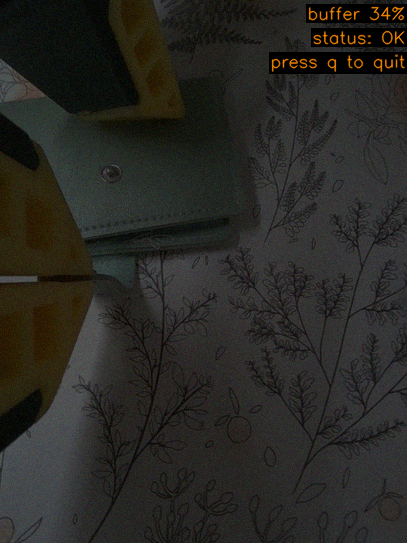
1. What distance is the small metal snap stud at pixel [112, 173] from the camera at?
13.3 cm
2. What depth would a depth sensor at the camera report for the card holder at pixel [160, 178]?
13.2 cm
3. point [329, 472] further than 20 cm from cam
Nope
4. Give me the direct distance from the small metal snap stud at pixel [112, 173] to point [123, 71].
4.2 cm
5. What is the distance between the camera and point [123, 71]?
9.9 cm
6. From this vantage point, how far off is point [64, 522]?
11.4 cm
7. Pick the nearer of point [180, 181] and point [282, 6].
Point [180, 181]
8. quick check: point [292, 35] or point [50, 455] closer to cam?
Point [50, 455]
